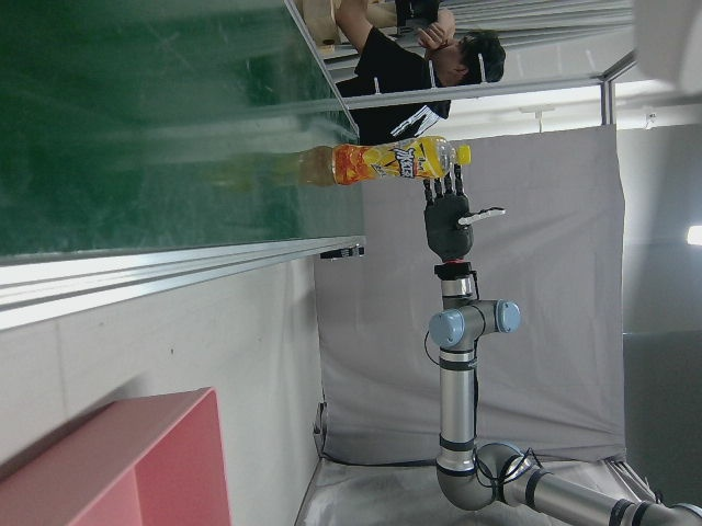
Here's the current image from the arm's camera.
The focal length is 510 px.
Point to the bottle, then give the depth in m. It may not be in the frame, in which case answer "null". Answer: column 389, row 162, 0.892 m
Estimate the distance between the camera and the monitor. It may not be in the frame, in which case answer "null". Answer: null
